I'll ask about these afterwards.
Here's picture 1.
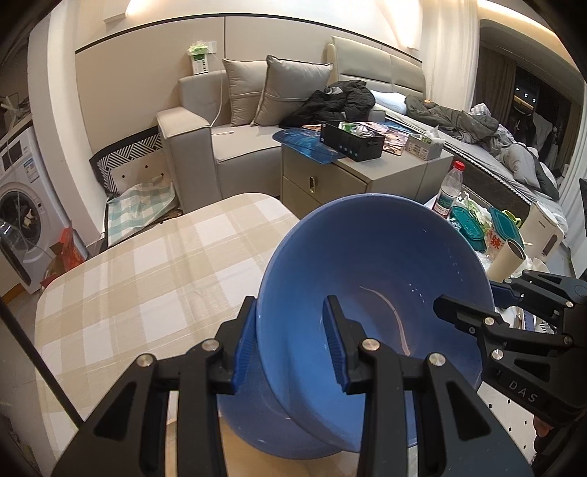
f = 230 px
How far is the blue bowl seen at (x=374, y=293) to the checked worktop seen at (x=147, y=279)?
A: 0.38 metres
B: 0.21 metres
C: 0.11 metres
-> A
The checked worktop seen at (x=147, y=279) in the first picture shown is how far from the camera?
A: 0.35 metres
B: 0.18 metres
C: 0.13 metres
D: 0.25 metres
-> A
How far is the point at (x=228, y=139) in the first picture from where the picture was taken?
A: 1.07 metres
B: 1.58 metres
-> A
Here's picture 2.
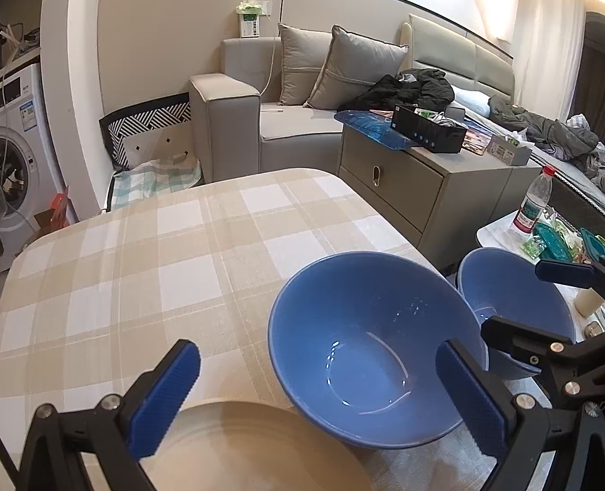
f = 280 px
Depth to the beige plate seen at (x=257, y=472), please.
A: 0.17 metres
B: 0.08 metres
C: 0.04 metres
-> A
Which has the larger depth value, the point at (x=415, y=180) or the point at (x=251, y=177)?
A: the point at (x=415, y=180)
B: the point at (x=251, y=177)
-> A
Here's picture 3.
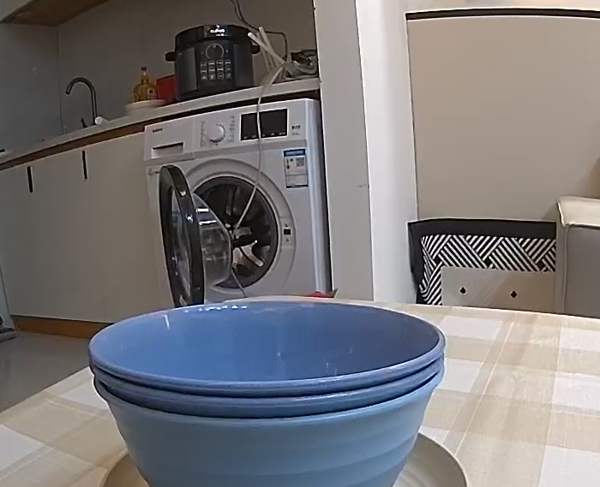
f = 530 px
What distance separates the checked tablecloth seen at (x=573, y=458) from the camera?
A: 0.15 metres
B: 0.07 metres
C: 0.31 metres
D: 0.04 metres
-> C
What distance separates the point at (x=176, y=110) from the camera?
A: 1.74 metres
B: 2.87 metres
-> A
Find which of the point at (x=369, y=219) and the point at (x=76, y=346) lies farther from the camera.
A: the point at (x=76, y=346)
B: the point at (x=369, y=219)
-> A
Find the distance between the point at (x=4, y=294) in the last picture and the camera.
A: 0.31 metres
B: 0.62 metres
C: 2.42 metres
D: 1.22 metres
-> C
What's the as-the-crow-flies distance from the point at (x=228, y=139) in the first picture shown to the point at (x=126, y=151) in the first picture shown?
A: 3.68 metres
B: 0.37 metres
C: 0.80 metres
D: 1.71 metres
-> C
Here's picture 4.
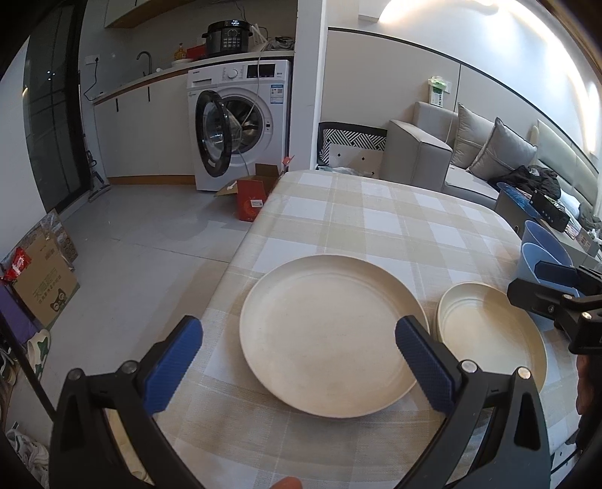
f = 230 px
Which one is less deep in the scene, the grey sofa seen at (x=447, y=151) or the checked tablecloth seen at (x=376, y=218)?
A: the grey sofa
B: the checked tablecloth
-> B
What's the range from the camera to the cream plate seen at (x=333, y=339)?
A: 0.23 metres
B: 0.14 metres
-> A
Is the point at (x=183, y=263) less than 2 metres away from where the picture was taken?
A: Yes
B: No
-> A
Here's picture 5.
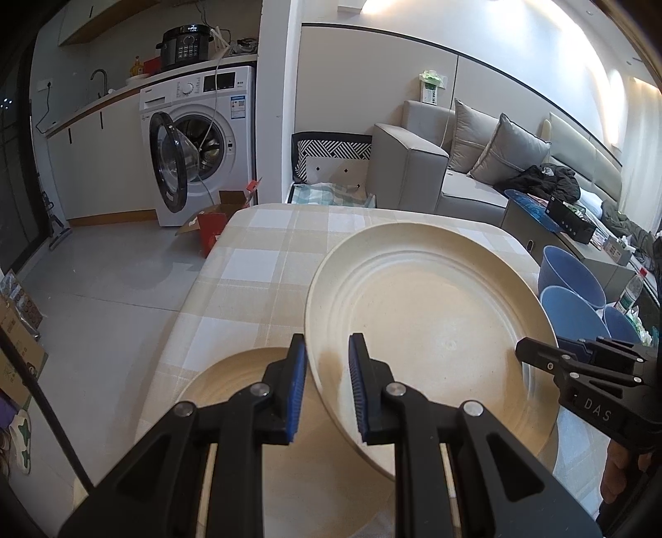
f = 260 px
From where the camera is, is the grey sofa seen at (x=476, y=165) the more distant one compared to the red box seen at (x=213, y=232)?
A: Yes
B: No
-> A
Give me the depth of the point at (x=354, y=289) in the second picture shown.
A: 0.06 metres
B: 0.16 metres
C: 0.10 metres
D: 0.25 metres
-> D
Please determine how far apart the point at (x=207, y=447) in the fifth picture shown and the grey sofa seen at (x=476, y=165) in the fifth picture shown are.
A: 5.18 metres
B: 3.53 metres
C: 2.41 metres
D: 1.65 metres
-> D
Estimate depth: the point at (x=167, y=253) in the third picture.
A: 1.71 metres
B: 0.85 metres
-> A
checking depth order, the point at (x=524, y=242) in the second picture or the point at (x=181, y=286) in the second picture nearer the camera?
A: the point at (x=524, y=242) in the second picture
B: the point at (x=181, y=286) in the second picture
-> B
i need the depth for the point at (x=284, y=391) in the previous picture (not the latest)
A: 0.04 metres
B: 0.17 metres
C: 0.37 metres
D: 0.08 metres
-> B
